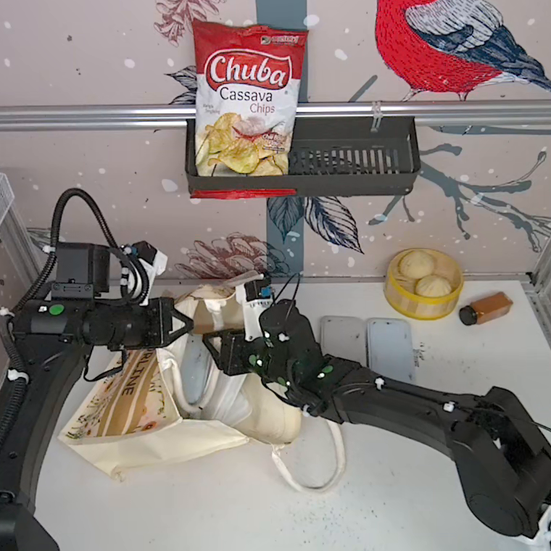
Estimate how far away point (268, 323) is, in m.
0.715
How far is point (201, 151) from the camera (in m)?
0.906
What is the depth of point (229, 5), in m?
0.844
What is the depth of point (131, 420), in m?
0.802
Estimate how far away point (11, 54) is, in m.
0.886
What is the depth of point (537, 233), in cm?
118.9
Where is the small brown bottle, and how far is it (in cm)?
(497, 306), 114.3 cm
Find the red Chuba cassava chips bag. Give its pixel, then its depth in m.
(251, 77), 0.845 m
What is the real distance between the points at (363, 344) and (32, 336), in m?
0.695
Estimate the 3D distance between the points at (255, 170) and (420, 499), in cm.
62.4
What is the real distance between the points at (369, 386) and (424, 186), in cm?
60.8
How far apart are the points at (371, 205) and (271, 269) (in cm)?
27.6
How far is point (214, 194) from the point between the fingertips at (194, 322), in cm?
27.4
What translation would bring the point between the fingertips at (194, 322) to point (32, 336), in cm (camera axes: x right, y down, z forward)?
-13.6, 1.5, -25.0
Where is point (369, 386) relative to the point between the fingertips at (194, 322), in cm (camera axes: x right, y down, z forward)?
23.6, 8.0, -14.0
